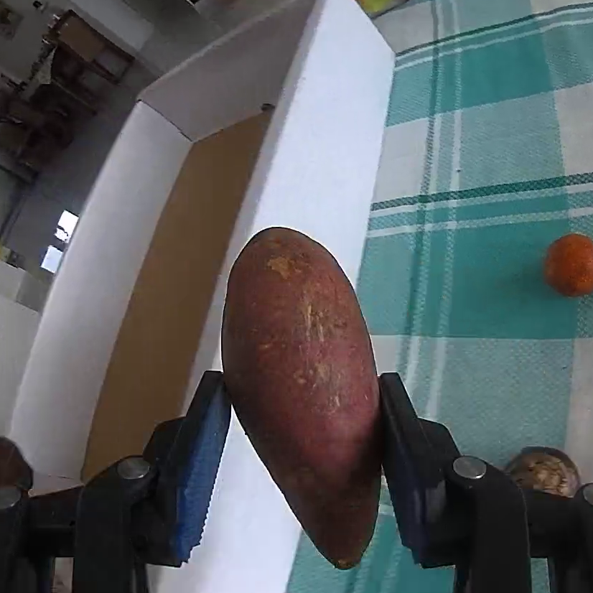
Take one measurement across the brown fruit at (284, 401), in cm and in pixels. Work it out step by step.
Physical size ≈ 3.8 cm
Edge pixels: (235, 411), (377, 384)
Size in the image = √((377 − 235)² + (411 − 384)²) = 145 px
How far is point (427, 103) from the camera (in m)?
0.317
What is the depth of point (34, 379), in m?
0.397
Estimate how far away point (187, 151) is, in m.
0.552
